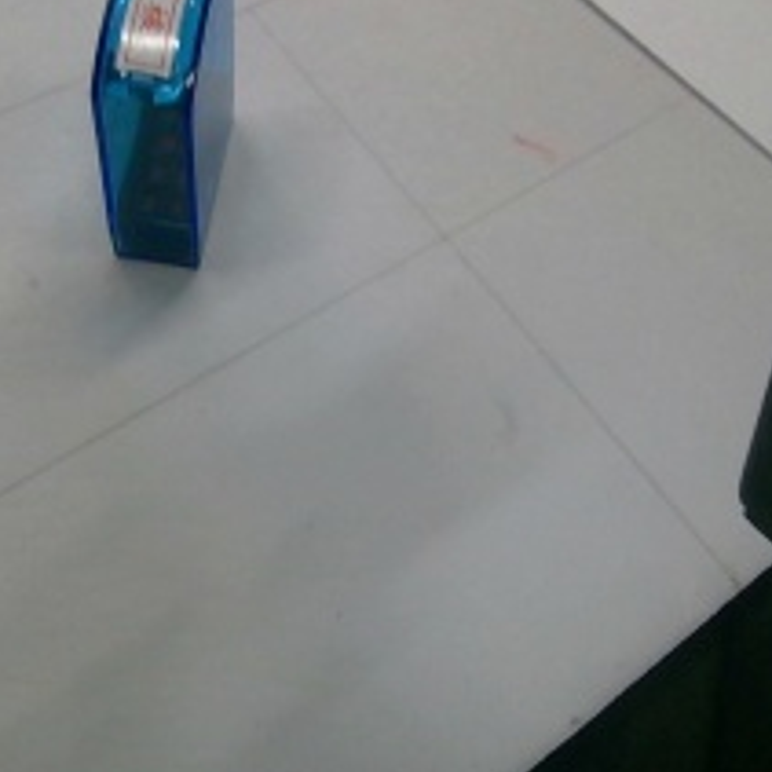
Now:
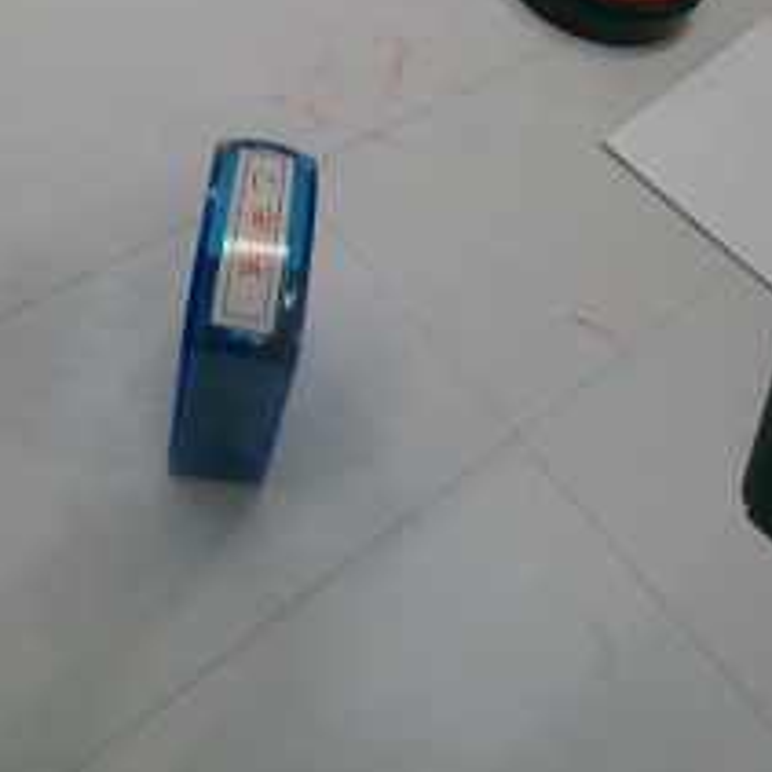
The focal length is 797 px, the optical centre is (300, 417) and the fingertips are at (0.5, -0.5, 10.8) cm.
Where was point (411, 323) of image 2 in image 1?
[351, 136]
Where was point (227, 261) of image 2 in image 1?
[131, 15]
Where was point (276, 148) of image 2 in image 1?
out of view
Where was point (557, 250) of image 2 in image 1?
[506, 77]
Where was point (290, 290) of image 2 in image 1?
[187, 40]
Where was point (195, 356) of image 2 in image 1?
[105, 105]
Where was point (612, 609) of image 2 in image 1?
[520, 389]
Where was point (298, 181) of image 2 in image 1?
out of view
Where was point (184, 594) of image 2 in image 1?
[122, 353]
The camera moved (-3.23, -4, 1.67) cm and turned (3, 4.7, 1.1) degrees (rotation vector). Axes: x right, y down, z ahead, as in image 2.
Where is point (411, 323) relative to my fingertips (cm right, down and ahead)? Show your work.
Match in image 1: (351, 136)
Lens distortion: small
With the camera's turn undone = (351, 136) rotated by (-3, -4.7, -1.1) degrees = (280, 182)
Parallax in y = 182 - 323 = -141 px
Pixels from centre = 182 - 417 = -235 px
Depth = (focal length * move down - pixels from centre * move ahead) / parallax = (797 * (-4) - (-235) * 1.67) / (-141) = (-3188 - (-392.45)) / (-141) = -2795.55 / (-141) = 19.8 cm
Right of the camera = (x - centre x) * depth / focal length = (411 - 300) * 19.8 / 797 = 2.8 cm
Down from the camera = (y - centre y) * depth / focal length = (323 - 417) * 19.8 / 797 = -2.3 cm
Offset = (right, down, depth) - fingertips = (2.8, -2.3, 19.8) - (0.5, -0.5, 10.8) = (2.3, -1.8, 9.0) cm
Between the fingers? no
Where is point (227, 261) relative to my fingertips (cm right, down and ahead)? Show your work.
Match in image 1: (131, 15)
Lens distortion: small
With the camera's turn undone = (131, 15) rotated by (-3, -4.7, -1.1) degrees = (59, 62)
Parallax in y = 62 - 261 = -199 px
Pixels from centre = 62 - 417 = -355 px
Depth = (focal length * move down - pixels from centre * move ahead) / parallax = (797 * (-4) - (-355) * 1.67) / (-199) = (-3188 - (-592.85)) / (-199) = -2595.15 / (-199) = 13.0 cm
Right of the camera = (x - centre x) * depth / focal length = (227 - 300) * 13.0 / 797 = -1.2 cm
Down from the camera = (y - centre y) * depth / focal length = (261 - 417) * 13.0 / 797 = -2.5 cm
Offset = (right, down, depth) - fingertips = (-1.2, -2.5, 13.0) - (0.5, -0.5, 10.8) = (-1.7, -2.0, 2.2) cm
Between the fingers? no
